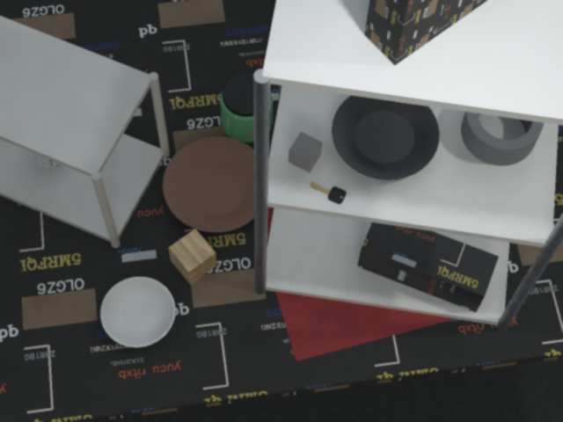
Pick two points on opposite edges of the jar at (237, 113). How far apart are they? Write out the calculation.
Real span ≈ 11.8 cm
Opposite edges: (237, 73), (237, 140)
Span in pixels = 140 − 73 = 67 px
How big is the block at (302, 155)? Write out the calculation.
Real span ≈ 4.6 cm
Opposite edges: (297, 166), (312, 138)
Span in pixels = √((312 − 297)² + (166 − 138)²) = 32 px
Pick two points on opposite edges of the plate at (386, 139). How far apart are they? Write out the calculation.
Real span ≈ 14.8 cm
Opposite edges: (331, 132), (437, 147)
Span in pixels = √((437 − 331)² + (147 − 132)²) = 107 px
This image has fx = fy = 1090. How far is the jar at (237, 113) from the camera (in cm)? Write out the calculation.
Depth = focal length × real span ÷ span in pixels = 1090 × 11.8 ÷ 67 = 192.0 cm
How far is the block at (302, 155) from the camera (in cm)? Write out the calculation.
Depth = focal length × real span ÷ span in pixels = 1090 × 4.6 ÷ 32 = 156.7 cm
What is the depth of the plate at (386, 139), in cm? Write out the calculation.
Depth = focal length × real span ÷ span in pixels = 1090 × 14.8 ÷ 107 = 150.8 cm
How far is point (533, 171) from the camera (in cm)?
152.4
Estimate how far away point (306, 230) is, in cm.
183.0
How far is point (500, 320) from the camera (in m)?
1.747
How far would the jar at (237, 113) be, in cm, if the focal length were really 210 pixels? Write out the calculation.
Depth = focal length × real span ÷ span in pixels = 210 × 11.8 ÷ 67 = 37.0 cm
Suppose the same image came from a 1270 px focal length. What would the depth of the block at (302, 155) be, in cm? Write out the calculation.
Depth = focal length × real span ÷ span in pixels = 1270 × 4.6 ÷ 32 = 182.6 cm
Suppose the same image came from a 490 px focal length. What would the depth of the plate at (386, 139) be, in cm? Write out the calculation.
Depth = focal length × real span ÷ span in pixels = 490 × 14.8 ÷ 107 = 67.8 cm
